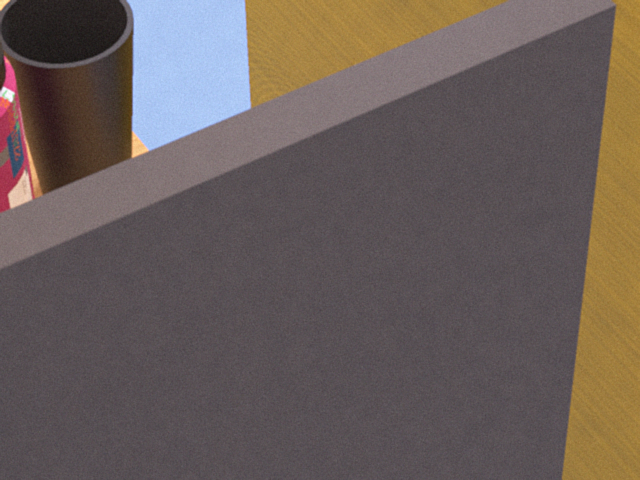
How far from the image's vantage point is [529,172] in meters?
0.646

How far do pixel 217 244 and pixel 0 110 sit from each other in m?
0.315

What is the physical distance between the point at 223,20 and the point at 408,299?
175.0 cm

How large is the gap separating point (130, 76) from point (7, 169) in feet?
0.335

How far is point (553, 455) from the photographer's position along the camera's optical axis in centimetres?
77.2

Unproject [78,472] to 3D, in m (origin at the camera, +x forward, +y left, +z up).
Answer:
(0.614, 0.075, -0.072)

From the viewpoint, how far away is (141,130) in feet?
7.342

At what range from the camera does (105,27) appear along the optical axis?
3.229ft

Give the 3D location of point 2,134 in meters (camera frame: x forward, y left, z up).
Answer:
(0.877, 0.141, 0.047)

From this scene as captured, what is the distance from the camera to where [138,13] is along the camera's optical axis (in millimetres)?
2386

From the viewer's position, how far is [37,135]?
0.973m

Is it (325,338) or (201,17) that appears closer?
(325,338)

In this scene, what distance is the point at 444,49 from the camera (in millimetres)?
602

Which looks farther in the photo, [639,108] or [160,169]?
[639,108]

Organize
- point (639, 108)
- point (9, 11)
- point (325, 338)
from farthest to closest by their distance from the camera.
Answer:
point (639, 108) > point (9, 11) > point (325, 338)

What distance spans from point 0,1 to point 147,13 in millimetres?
1255

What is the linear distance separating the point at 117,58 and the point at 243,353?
35.0 centimetres

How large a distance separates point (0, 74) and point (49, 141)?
0.106m

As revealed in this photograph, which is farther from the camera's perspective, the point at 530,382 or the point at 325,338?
the point at 530,382

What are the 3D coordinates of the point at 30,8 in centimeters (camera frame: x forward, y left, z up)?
(97.4, 14.3, 11.4)

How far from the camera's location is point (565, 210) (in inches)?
26.42

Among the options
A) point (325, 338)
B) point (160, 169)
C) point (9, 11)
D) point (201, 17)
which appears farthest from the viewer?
point (201, 17)

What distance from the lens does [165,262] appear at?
22.65 inches
